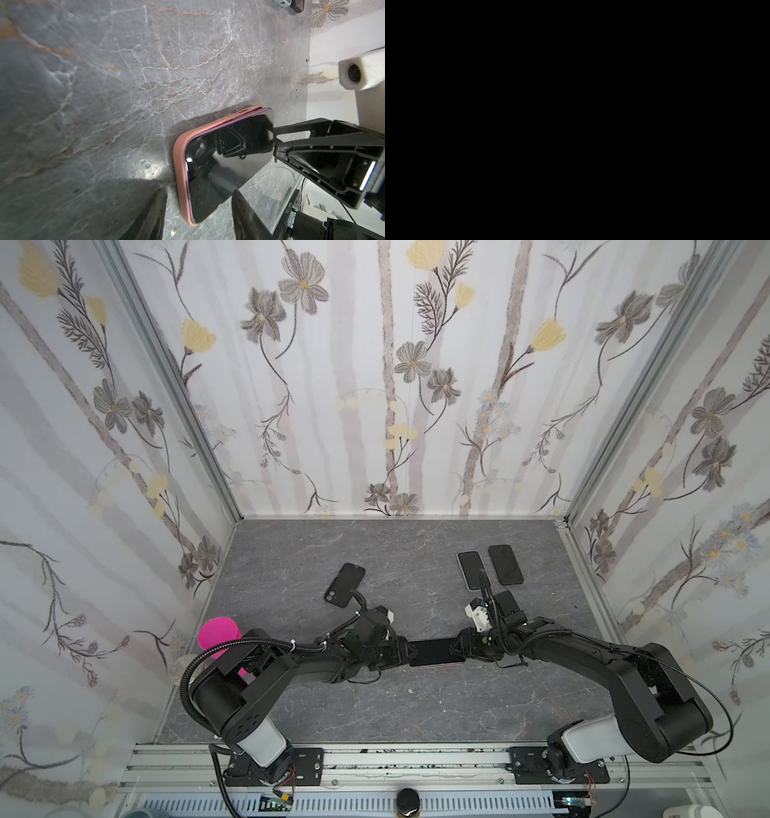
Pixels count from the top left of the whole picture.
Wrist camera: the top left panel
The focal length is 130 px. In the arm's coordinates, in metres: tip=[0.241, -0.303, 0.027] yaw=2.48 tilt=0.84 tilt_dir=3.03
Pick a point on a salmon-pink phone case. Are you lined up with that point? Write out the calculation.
Salmon-pink phone case: at (178, 162)
Where the gripper would land if it went straight down: (189, 191)
Gap right in the image: about -0.007 m
Gap up in the image: about 0.021 m
Image right, in the arm's axes = (cos(yaw), sin(yaw)) = (cos(2.48), sin(2.48)) = (-0.789, 0.614)
Image up, in the arm's axes = (-sin(yaw), cos(yaw)) = (-0.614, -0.789)
Move = gap right * image right + gap up * image up = -0.007 * (-0.789, 0.614) + 0.021 * (-0.614, -0.789) = (-0.007, -0.021) m
New position = tip + move = (0.241, -0.303) + (-0.007, -0.021) = (0.234, -0.324) m
Distance to move = sqrt((-0.007)^2 + (-0.021)^2) = 0.022 m
Lined up (within 0.02 m)? 0.022 >= 0.02, so no
